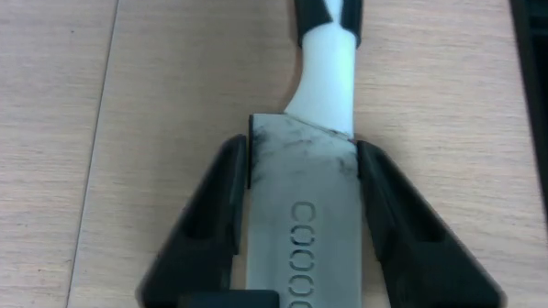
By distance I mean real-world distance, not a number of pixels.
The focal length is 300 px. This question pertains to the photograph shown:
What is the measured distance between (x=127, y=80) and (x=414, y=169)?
0.155 meters

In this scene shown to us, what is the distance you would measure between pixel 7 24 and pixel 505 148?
274mm

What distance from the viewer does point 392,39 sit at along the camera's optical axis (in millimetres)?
160

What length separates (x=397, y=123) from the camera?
0.156 metres

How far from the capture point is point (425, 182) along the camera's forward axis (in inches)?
5.83

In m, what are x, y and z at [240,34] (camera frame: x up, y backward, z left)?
(0.064, -0.161, 0.018)

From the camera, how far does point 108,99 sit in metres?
0.156

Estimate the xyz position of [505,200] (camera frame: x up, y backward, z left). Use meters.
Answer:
(-0.024, -0.148, -0.117)

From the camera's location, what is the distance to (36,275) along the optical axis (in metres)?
0.132

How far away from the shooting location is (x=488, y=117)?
15.5cm

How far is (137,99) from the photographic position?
0.156 metres

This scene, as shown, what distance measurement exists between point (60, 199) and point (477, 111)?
0.701 feet

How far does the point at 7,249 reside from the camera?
5.29 inches

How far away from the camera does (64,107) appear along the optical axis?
15.4 cm

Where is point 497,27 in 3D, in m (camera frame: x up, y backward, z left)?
(0.068, -0.158, -0.120)

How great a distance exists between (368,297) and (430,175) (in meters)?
0.068

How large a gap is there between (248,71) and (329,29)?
4.6cm

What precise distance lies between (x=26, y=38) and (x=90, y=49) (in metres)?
0.036
